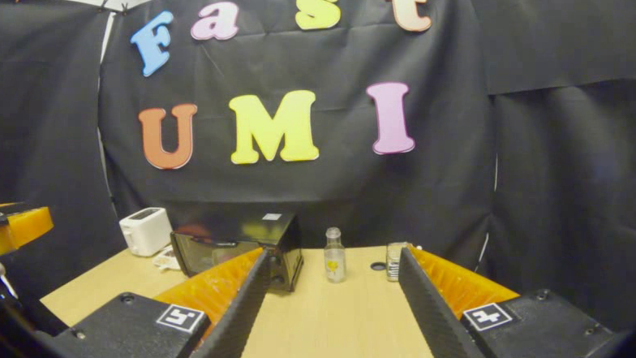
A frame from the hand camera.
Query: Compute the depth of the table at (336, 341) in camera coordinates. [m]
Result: 0.475 m.
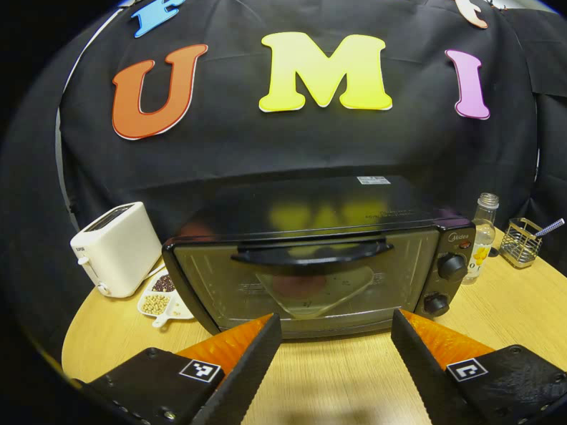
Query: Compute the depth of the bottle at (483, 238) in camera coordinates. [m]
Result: 0.246 m.
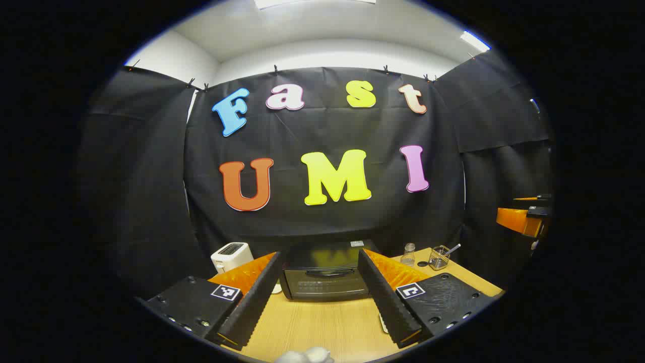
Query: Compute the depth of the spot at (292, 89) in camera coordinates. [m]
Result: 0.779 m.
